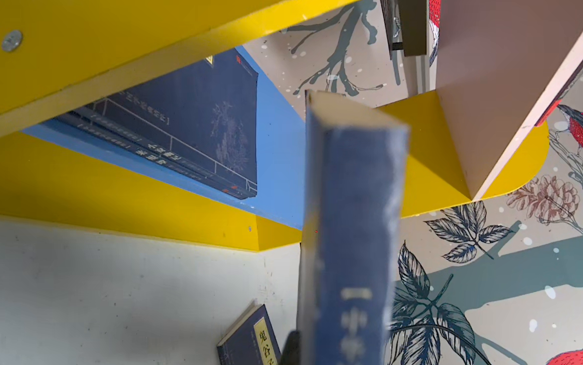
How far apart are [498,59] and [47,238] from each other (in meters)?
0.41

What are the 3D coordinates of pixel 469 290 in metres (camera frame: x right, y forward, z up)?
(0.412, 0.758, -0.230)

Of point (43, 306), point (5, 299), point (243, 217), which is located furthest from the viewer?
point (243, 217)

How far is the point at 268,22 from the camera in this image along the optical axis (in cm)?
11.7

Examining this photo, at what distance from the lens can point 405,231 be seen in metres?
0.85

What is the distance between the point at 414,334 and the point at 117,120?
0.80m

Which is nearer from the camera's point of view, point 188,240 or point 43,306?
point 43,306

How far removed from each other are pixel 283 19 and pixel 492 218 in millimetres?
827

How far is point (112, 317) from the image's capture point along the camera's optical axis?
349 millimetres

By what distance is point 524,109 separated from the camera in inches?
9.23

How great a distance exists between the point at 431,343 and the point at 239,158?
2.291ft

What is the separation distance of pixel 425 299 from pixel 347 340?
838mm

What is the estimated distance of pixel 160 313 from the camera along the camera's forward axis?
1.333 feet

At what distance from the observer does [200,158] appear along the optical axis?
9.51 inches

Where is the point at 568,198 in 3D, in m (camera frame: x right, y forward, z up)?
(0.636, 0.717, -0.034)

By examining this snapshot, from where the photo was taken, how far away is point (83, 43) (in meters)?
0.14

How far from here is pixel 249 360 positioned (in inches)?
21.15

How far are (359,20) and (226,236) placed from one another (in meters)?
0.47

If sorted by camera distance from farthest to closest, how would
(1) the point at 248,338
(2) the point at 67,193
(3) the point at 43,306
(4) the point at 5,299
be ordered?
(1) the point at 248,338
(2) the point at 67,193
(3) the point at 43,306
(4) the point at 5,299

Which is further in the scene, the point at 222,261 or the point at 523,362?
the point at 523,362

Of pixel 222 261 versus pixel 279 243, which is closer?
pixel 222 261

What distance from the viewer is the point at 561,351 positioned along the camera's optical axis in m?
0.66

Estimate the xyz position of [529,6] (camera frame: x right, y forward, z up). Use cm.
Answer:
(14.9, 18.9, 10.3)
